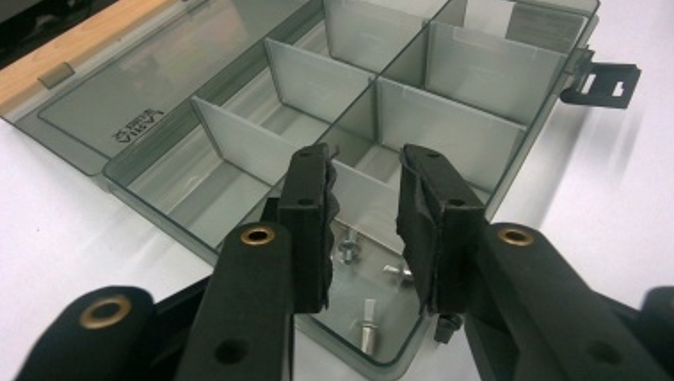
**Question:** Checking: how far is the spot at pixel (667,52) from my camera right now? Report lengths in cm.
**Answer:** approx. 21.6 cm

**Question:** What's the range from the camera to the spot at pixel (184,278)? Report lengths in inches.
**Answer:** approx. 6.5 in

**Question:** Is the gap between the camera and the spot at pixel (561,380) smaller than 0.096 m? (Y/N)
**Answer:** Y

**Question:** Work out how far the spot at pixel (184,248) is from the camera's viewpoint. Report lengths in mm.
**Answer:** approx. 173 mm

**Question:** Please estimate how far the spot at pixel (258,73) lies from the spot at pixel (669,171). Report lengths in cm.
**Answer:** approx. 19.7 cm

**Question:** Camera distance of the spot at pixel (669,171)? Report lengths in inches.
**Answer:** approx. 6.7 in

